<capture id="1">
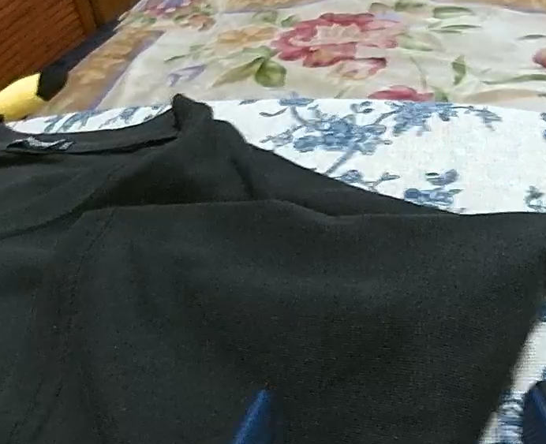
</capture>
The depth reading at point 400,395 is 4.3 inches.
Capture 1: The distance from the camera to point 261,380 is 4.9 inches.
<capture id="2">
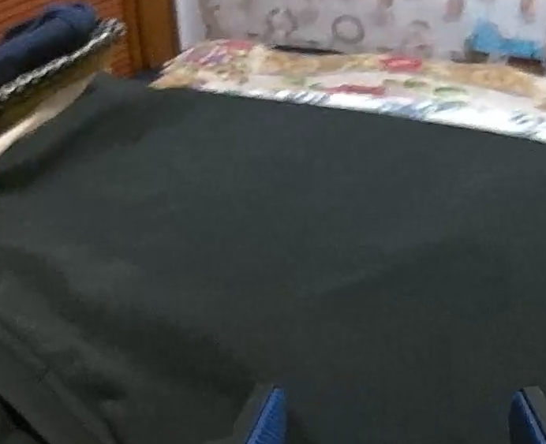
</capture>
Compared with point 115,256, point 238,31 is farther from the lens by 79.4 inches.
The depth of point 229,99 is 16.2 inches.
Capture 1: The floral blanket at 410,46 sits 32.6 inches from the camera.
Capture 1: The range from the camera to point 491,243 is 5.1 inches.
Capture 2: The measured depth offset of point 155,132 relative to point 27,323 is 7.3 inches.
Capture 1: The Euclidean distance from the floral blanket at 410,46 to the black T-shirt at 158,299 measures 32.0 inches.
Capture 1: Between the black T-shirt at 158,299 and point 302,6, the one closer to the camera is the black T-shirt at 158,299.
